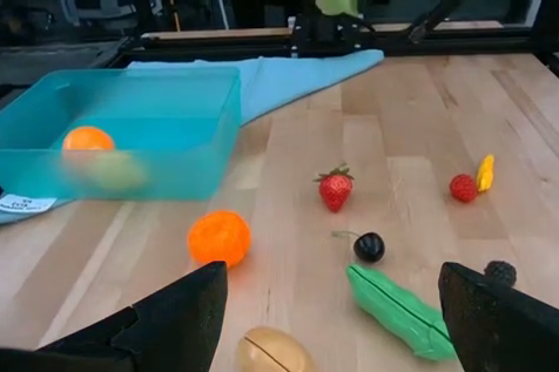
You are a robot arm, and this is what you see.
Scanning this photo from top to bottom, which do you reach first, the orange ball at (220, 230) or the tan potato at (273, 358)?

The orange ball

If this photo were rotated a quarter turn clockwise, would the orange ball end up above or below the strawberry at (335, 182)?

Above

Which way does the strawberry at (335, 182) slide in the picture if it's pulled away from the orange ball, left or right?

Right

Is `depth(the tan potato) - depth(the strawberry at (335, 182))` negative or positive?

Negative

